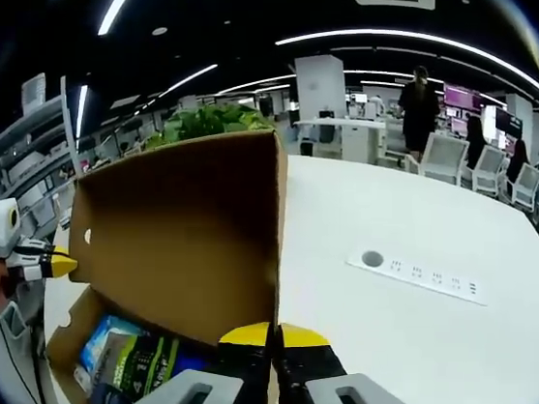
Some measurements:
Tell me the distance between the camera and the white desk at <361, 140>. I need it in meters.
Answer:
2.506 meters
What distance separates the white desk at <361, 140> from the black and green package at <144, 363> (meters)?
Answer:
3.063 meters
